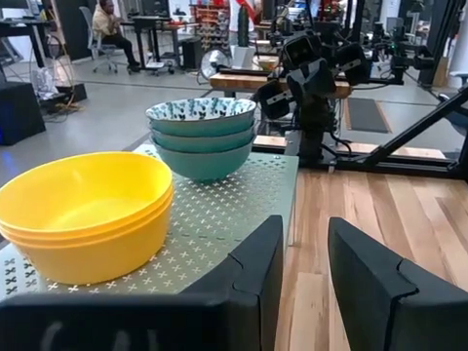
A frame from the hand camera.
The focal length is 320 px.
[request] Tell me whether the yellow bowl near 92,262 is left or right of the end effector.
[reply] Going by the photo, left.
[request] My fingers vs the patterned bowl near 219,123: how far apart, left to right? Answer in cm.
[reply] About 7.4 centimeters to the left, I think.
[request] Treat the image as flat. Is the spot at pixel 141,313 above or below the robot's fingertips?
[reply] The spot at pixel 141,313 appears below the robot's fingertips in the image.
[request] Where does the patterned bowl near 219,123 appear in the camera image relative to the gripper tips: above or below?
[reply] In the camera image, the patterned bowl near 219,123 is above the gripper tips.
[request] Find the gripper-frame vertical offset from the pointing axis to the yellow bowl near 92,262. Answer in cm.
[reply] Go 7.3 centimeters down.
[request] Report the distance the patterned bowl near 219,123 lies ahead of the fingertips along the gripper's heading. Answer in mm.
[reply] Looks like 225 millimeters.
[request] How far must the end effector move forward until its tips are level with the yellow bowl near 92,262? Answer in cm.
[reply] About 8.7 centimeters.
